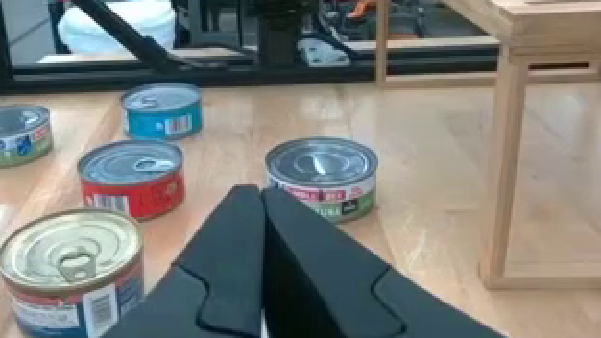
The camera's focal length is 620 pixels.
the depth at the surface at x=100, y=58?
A. 15.0 inches
B. 32.7 inches
C. 71.0 inches
B.
Please compare the surface at x=511, y=319 and the surface at x=173, y=219 and say which is nearer to the camera.
A. the surface at x=173, y=219
B. the surface at x=511, y=319
B.
Need depth of the surface at x=313, y=217 from the camera.
A. 1.7 inches
B. 8.1 inches
C. 3.7 inches
D. 17.7 inches
C.
Distance of the surface at x=411, y=242 from the lens?
A. 17.6 inches
B. 27.8 inches
A.
Can you tell if the surface at x=559, y=262 is closer to the camera than the surface at x=344, y=325?
A. Yes
B. No
B.
